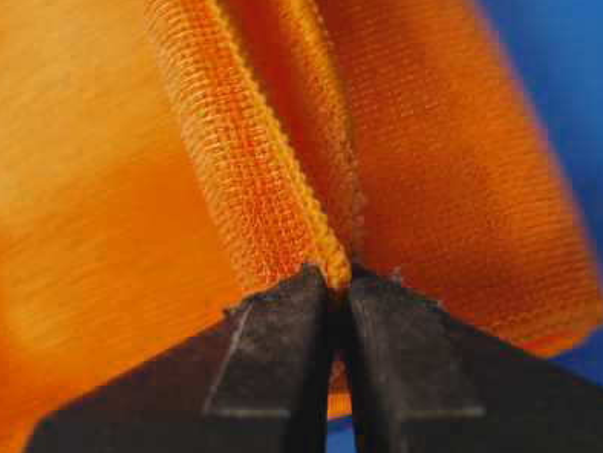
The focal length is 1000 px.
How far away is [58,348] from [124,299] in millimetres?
18

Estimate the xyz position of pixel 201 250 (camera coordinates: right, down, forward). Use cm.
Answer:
(-2.3, 0.6, 23.2)

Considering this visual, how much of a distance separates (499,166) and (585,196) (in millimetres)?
37

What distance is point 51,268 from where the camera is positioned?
9.20 inches

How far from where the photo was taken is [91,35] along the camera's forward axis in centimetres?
25.5

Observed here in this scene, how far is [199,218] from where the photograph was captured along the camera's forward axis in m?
0.23

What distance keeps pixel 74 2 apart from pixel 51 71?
0.02 meters

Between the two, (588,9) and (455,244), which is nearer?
(455,244)

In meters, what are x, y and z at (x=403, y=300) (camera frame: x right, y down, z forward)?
(0.013, 0.009, 0.127)

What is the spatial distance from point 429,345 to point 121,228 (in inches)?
5.52

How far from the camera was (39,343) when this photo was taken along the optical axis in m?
0.23

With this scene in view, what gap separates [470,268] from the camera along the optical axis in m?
0.21

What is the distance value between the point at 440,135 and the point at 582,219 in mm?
47

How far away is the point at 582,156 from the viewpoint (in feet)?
0.81

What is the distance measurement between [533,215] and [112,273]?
0.316ft

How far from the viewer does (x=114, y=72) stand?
0.25m

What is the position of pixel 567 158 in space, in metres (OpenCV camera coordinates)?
(0.067, -0.017, 0.249)

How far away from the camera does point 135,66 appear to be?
0.823 feet

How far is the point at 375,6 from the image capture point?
0.777 feet
